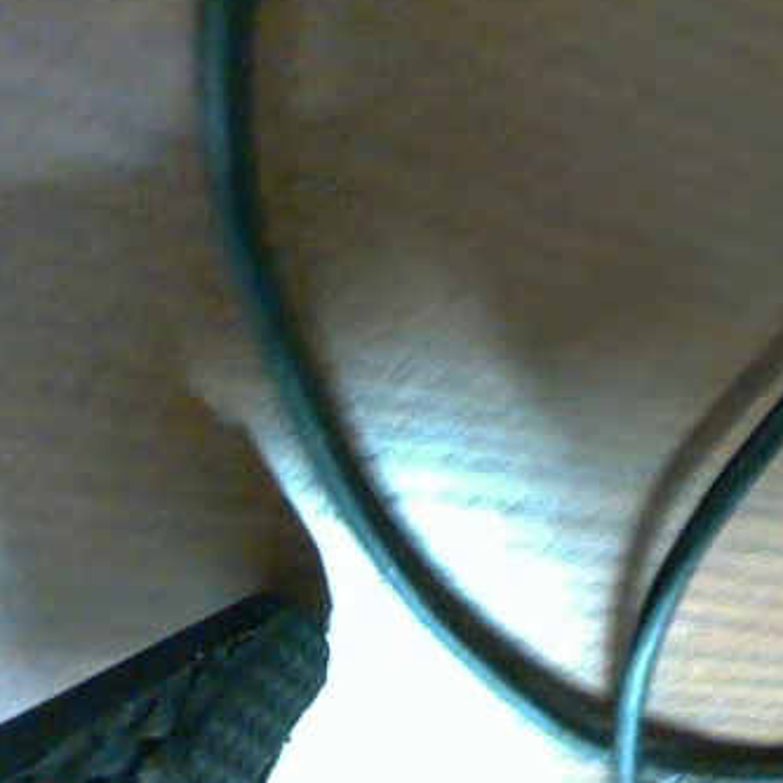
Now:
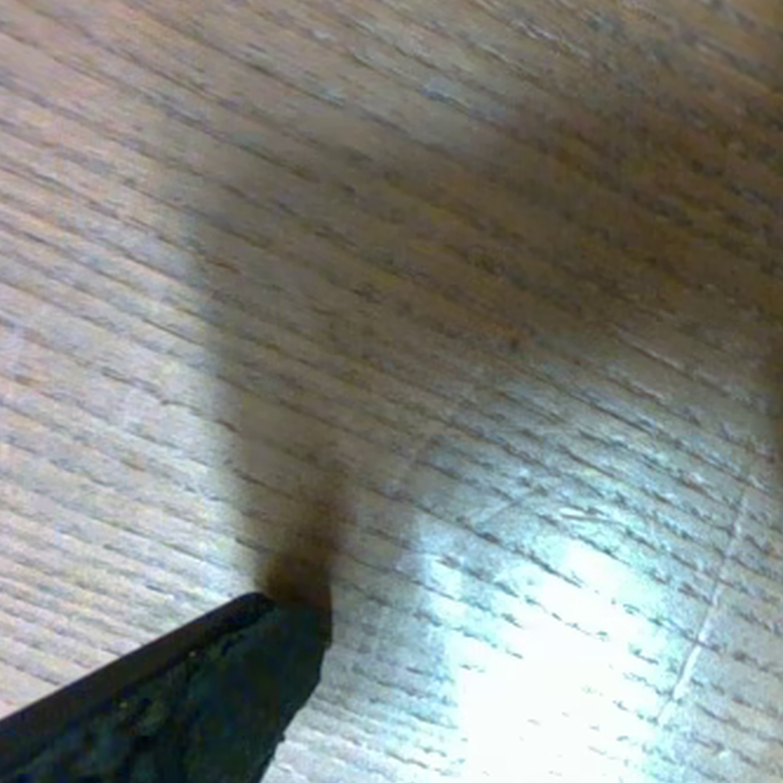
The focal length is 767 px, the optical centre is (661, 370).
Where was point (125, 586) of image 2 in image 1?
out of view
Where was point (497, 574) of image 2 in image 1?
out of view
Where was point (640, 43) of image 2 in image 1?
out of view
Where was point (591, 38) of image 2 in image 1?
out of view
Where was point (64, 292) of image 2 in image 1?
out of view
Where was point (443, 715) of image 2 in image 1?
out of view
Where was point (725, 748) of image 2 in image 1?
out of view
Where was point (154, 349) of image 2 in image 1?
out of view
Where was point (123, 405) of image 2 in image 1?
out of view
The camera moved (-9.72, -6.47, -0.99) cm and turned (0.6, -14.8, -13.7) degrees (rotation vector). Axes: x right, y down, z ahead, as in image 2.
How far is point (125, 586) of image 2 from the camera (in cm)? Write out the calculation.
Match in image 1: out of view, so can't triangulate
Depth by eye ≈ 9.3 cm
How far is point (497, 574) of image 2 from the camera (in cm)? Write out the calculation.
Match in image 1: out of view, so can't triangulate
Depth by eye ≈ 9.2 cm
